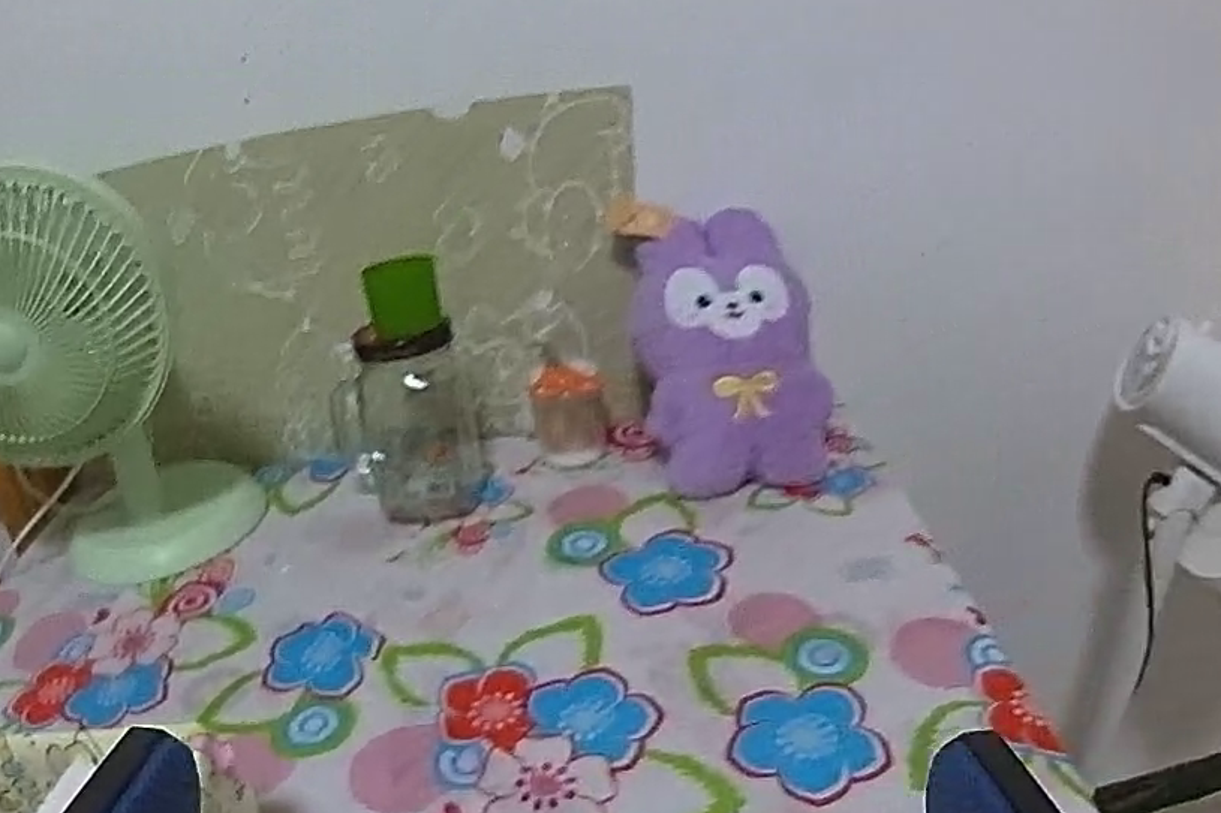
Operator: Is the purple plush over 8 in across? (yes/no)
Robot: no
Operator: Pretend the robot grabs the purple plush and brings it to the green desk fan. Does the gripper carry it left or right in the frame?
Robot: left
